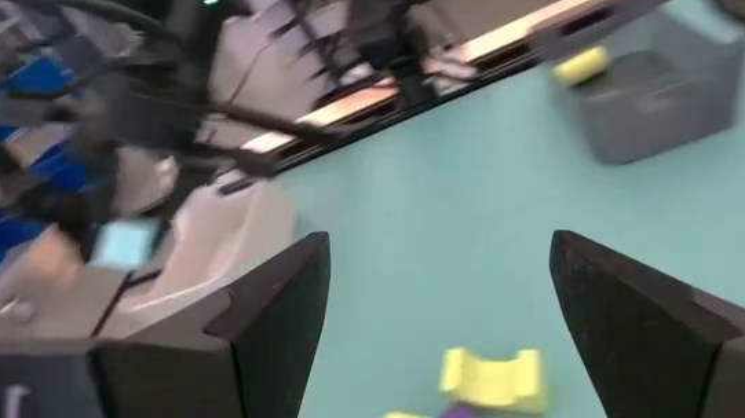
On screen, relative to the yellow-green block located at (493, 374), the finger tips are higher.
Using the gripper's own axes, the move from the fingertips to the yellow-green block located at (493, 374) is 5 cm to the right, 17 cm down and 13 cm forward.
